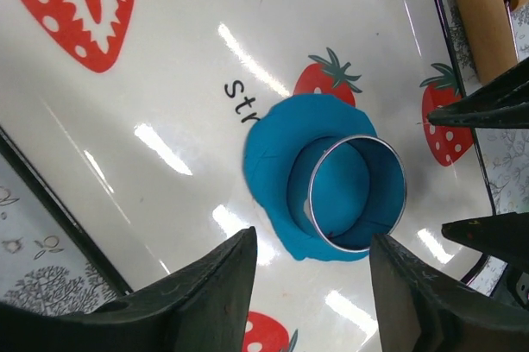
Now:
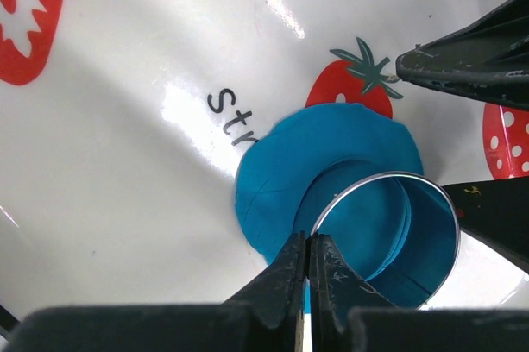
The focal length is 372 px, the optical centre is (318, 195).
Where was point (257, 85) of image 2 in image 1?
[258, 79]
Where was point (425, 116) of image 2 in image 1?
[379, 106]
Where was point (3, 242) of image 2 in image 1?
[79, 187]
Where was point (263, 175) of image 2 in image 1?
[264, 144]
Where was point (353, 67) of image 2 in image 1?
[325, 68]
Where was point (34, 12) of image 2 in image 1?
[112, 23]
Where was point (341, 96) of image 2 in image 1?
[317, 89]
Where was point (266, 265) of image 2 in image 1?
[267, 217]
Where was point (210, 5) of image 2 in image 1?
[227, 22]
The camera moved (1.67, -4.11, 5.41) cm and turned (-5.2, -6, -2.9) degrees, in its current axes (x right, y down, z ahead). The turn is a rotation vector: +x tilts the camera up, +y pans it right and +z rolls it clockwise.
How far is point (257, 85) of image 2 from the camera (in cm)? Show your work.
Same point in image 1: (258, 79)
Lens distortion: small
With the camera's turn undone = (258, 79) rotated by (5.2, 6, 2.9) degrees = (303, 40)
Parallax in x = 303 - 257 = 46 px
Pixels from centre = 303 - 318 = -15 px
Depth = (focal length × move right - pixels from centre × move ahead) / parallax = (372 × 1.67 - (-15) × 5.41) / 46 = (621.24 - (-81.15)) / 46 = 702.39 / 46 = 15.3 cm
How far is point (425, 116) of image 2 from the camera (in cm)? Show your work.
Same point in image 1: (379, 106)
Lens distortion: small
With the camera's turn undone = (379, 106) rotated by (5.2, 6, 2.9) degrees = (428, 71)
Parallax in y = 71 - 116 = -45 px
Pixels from centre = 71 - 195 = -124 px
Depth = (focal length × move down - pixels from centre × move ahead) / parallax = (372 × (-4.11) - (-124) × 5.41) / (-45) = (-1528.92 - (-670.84)) / (-45) = -858.08 / (-45) = 19.1 cm
